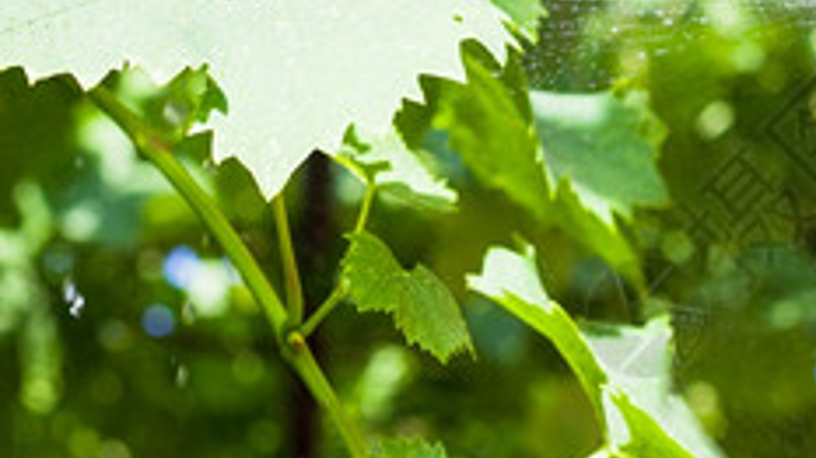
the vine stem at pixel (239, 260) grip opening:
0.5 centimetres.
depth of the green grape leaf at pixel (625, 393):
73.2 centimetres.
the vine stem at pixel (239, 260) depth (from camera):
75.1 centimetres.
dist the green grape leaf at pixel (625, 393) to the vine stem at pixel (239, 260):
10.7 centimetres.
